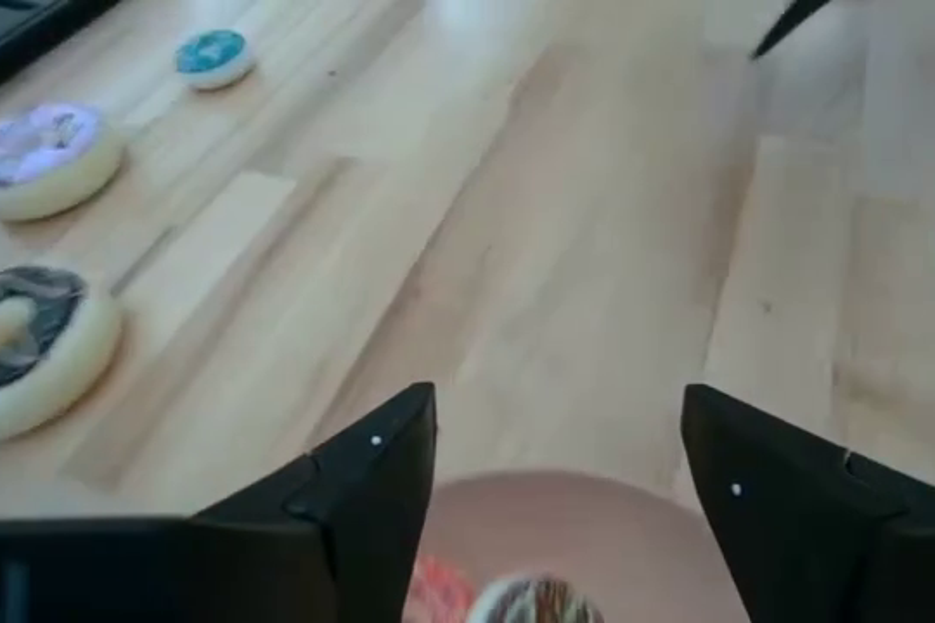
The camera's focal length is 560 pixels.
Robot, how far are your fingertips from the chocolate-iced donut at pixel column 35, row 319? Tell me briefly. Answer: Approximately 25.0 cm.
